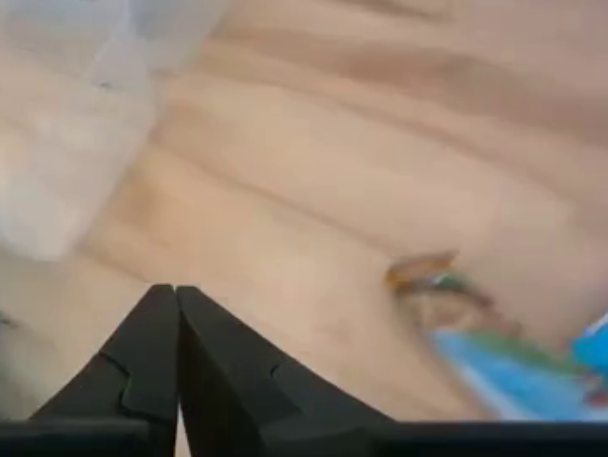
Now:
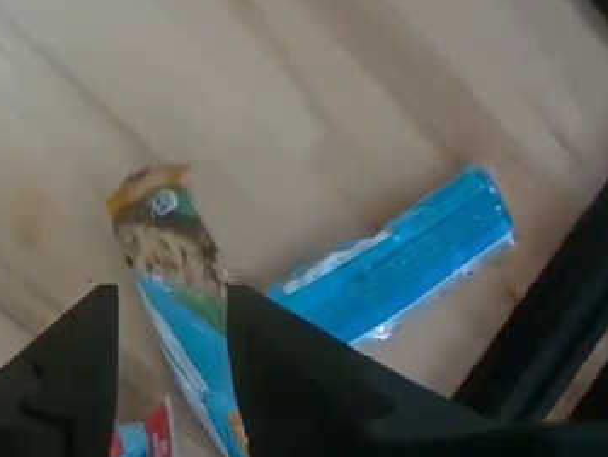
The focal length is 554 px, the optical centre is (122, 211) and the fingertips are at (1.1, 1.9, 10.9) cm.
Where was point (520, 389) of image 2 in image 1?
out of view
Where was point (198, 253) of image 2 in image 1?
[476, 304]
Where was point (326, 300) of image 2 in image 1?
out of view
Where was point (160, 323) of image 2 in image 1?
[464, 367]
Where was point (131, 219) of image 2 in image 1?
[410, 293]
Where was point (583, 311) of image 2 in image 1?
out of view
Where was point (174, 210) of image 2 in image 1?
[443, 279]
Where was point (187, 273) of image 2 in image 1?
[469, 321]
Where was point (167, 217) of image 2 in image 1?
[439, 285]
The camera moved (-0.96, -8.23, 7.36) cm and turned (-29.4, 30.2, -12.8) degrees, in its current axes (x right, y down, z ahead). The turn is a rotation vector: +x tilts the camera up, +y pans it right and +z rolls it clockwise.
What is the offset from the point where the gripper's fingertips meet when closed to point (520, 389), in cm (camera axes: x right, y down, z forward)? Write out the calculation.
Same point in image 1: out of view, so can't triangulate
Depth: about 22.2 cm
Right of the camera: about 16.2 cm
Down from the camera: about 7.2 cm
Offset = (right, down, depth) - fingertips = (16.2, 7.2, 22.2) - (1.1, 1.9, 10.9) = (15.1, 5.3, 11.3) cm
Would the fingertips close on that exact spot? no
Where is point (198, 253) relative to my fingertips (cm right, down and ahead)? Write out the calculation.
Same point in image 1: (476, 304)
Lens distortion: small
Corrected for the turn = (476, 304) rotated by (29.4, -30.2, 12.8) degrees = (152, 52)
Parallax in y = 52 - 253 = -201 px
Pixels from centre = 52 - 211 = -159 px
Depth = (focal length * move down - pixels from centre * move ahead) / parallax = (554 * (-8.23) - (-159) * 7.36) / (-201) = (-4559.42 - (-1170.24)) / (-201) = -3389.18 / (-201) = 16.9 cm
Right of the camera = (x - centre x) * depth / focal length = (198 - 122) * 16.9 / 554 = 2.3 cm
Down from the camera = (y - centre y) * depth / focal length = (253 - 211) * 16.9 / 554 = 1.3 cm
Offset = (right, down, depth) - fingertips = (2.3, 1.3, 16.9) - (1.1, 1.9, 10.9) = (1.2, -0.6, 6.0) cm
Would the fingertips close on that exact spot? no
